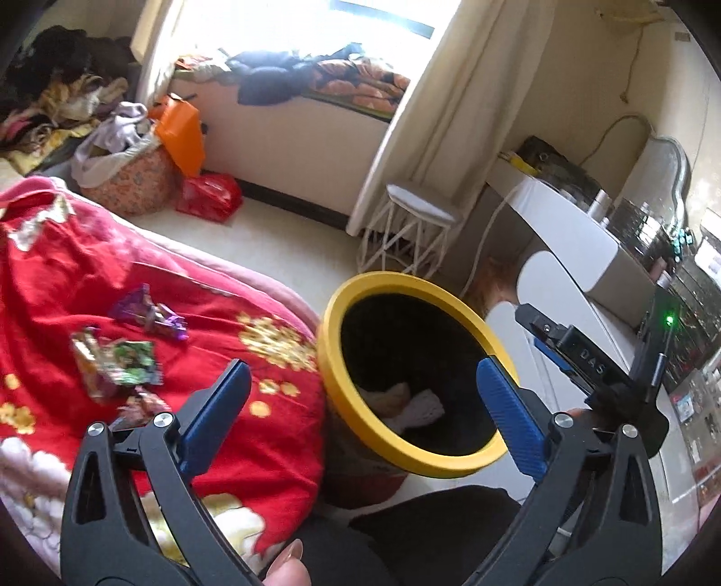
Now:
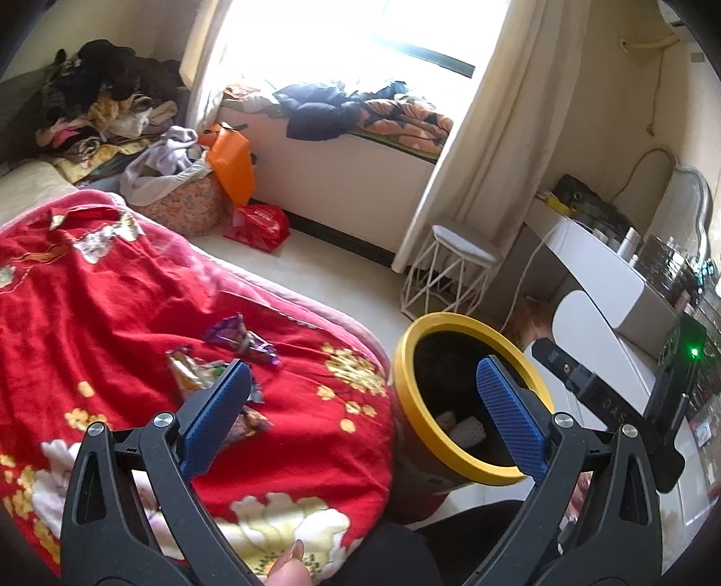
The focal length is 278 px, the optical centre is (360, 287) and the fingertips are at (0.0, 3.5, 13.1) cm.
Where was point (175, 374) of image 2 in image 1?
[76, 357]
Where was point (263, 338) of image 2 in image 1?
[173, 311]
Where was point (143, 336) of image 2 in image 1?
[59, 320]
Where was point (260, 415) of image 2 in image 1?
[157, 399]
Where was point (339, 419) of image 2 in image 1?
[249, 401]
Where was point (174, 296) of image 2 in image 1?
[88, 273]
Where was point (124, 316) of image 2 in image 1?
[42, 300]
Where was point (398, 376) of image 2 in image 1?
[320, 345]
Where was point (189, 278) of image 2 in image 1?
[105, 252]
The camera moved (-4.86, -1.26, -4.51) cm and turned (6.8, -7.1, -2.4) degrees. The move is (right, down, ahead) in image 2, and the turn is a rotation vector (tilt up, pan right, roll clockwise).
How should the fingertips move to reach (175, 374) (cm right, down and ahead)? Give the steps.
In image 1: (76, 357)
Lens distortion: too large to triangulate
Depth ≈ 18.6 cm
Right of the camera ≈ -15.4 cm
Down from the camera ≈ 7.3 cm
Offset = (right, down, depth) − fingertips = (-15.4, 7.3, 18.6) − (0.0, 3.5, 13.1) = (-15.4, 3.8, 5.5) cm
Between the fingers? no
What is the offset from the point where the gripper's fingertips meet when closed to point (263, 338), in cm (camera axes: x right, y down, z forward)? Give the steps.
In image 1: (173, 311)
Lens distortion: too large to triangulate
Depth ≈ 30.1 cm
Right of the camera ≈ -11.1 cm
Down from the camera ≈ 5.9 cm
Offset = (right, down, depth) − fingertips = (-11.1, 5.9, 30.1) − (0.0, 3.5, 13.1) = (-11.1, 2.4, 17.0) cm
Between the fingers? no
